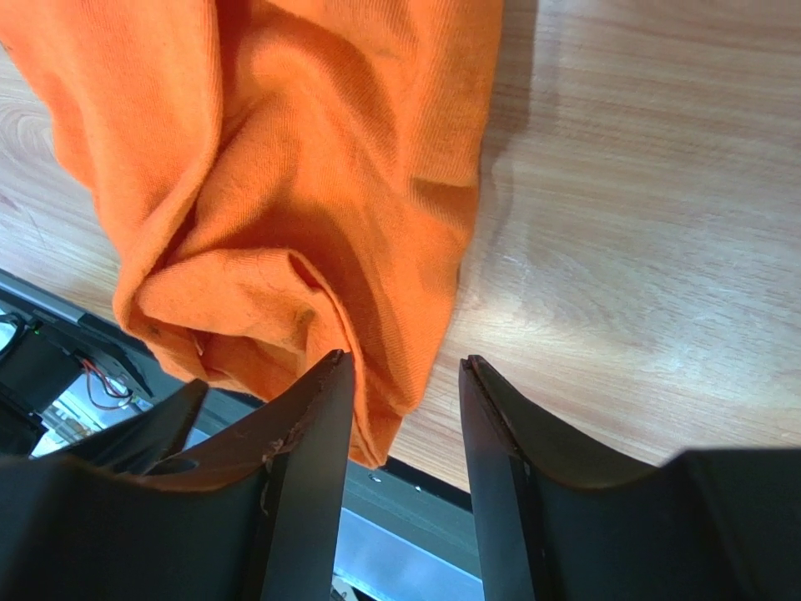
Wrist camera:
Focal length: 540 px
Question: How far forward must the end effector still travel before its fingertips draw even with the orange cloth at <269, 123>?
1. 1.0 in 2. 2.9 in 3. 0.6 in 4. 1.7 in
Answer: 4.

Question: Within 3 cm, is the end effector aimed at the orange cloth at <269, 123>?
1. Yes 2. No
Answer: 2.

